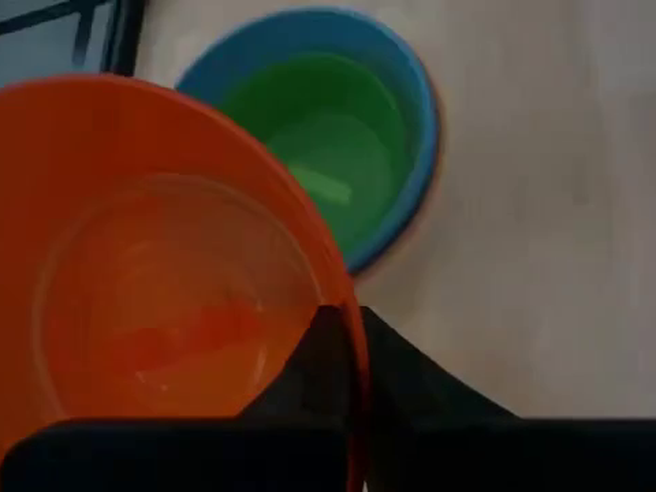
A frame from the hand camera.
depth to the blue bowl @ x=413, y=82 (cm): 22.8
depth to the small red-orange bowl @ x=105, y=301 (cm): 15.0
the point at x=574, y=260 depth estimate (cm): 24.7
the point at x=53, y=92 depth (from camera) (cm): 11.7
